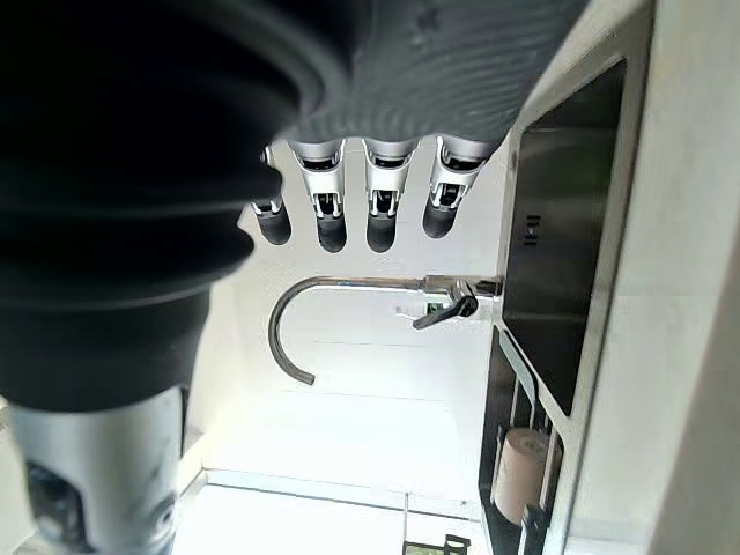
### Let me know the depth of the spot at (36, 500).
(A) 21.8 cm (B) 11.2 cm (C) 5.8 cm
(C)

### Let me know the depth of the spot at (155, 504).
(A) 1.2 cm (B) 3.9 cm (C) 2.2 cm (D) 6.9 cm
(D)

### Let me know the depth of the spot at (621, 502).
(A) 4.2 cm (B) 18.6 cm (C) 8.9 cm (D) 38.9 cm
(B)

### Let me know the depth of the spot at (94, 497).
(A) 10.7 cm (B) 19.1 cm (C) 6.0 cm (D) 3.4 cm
(C)

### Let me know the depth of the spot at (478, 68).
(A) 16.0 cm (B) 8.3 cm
(B)

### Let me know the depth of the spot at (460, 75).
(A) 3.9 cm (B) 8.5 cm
(B)

